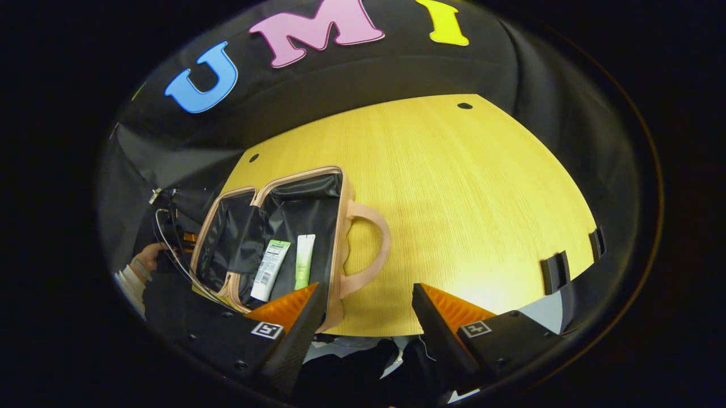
Prompt: Give the pixel coordinates of the suitcase. Answer in JSON.
Response: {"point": [283, 238]}

Prompt: Does this frame include the wooden table? Answer in JSON.
Response: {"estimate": true}

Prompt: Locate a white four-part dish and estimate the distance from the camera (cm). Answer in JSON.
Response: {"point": null, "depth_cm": null}

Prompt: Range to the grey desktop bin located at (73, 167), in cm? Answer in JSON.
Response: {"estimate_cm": null}

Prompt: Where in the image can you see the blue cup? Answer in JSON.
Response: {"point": null}

Prompt: The white tube located at (270, 269) is how far from the camera, in cm? Answer in JSON.
Response: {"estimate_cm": 30.6}

